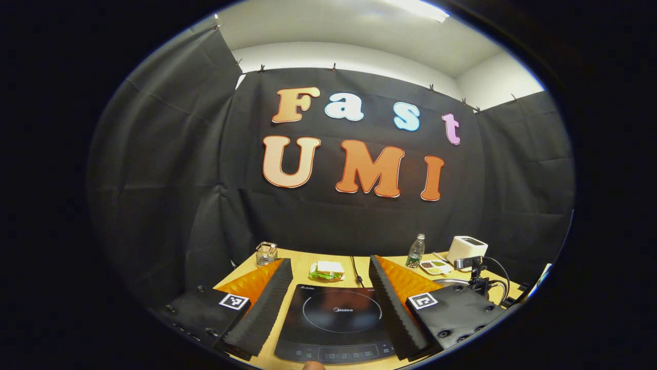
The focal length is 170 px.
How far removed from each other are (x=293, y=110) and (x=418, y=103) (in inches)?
30.45

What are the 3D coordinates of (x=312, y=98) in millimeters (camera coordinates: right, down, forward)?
(-89, -565, 800)

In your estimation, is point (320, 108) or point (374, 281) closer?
point (374, 281)

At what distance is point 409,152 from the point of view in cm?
79.1

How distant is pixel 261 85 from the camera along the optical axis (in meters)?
0.802

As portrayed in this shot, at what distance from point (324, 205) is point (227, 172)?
570mm

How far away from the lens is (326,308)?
320 mm

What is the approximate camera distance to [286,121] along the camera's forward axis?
2.665ft

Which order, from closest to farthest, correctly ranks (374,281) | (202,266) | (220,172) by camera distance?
(374,281) < (202,266) < (220,172)

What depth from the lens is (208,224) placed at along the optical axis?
26.14 inches

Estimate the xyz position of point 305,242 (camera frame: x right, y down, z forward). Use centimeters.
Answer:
(-12.0, 32.9, 80.9)

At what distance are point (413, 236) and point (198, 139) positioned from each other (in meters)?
1.288

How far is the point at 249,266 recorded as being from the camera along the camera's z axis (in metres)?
0.539

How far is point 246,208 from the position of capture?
2.724 feet

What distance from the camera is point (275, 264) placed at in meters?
0.132

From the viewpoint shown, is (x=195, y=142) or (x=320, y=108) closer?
(x=195, y=142)

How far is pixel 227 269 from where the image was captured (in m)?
0.737

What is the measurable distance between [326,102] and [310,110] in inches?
4.08

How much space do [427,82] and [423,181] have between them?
1045 millimetres

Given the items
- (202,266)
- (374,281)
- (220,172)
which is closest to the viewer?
(374,281)

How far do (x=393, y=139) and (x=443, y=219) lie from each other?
24.51 inches

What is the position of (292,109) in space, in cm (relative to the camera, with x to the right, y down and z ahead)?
(-19.7, -49.6, 81.1)

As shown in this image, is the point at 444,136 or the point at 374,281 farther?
the point at 444,136
